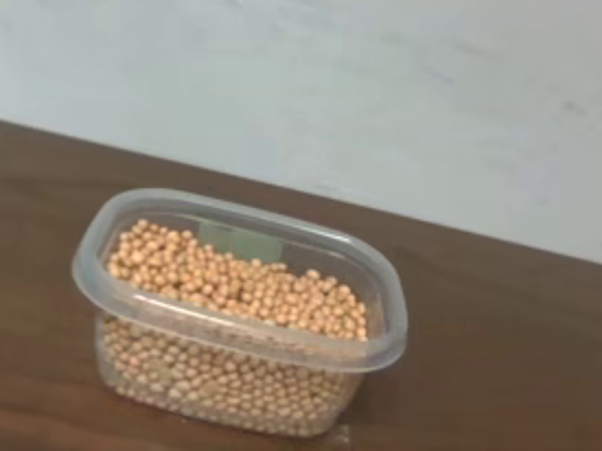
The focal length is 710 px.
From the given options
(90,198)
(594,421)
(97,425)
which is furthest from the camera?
(90,198)

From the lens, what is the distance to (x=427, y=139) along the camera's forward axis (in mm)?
616

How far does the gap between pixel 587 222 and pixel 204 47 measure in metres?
0.374

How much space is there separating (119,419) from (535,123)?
442 mm

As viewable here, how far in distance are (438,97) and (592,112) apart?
0.132 meters

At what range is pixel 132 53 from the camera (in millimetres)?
572

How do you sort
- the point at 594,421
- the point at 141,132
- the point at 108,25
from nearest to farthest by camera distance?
1. the point at 594,421
2. the point at 108,25
3. the point at 141,132

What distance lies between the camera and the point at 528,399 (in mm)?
434

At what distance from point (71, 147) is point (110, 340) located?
30.1 centimetres

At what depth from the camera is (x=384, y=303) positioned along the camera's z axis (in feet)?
1.166

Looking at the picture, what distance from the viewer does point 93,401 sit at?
0.331m

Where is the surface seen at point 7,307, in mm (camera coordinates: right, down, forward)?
(-160, 45, 377)

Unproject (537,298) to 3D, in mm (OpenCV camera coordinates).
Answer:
(185, 58, 562)

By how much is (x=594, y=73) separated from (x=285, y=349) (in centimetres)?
42.8

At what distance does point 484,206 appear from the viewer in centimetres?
64.5

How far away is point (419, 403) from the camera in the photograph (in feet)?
1.311

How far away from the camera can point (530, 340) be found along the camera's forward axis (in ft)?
1.643

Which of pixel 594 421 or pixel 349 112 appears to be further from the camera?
pixel 349 112

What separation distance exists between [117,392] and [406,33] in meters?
0.375

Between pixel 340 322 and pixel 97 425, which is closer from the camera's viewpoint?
pixel 97 425

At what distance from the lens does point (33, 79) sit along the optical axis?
1.889 feet

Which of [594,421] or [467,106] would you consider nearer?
[594,421]

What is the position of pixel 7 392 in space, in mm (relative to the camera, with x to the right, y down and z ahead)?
(-137, 78, 321)
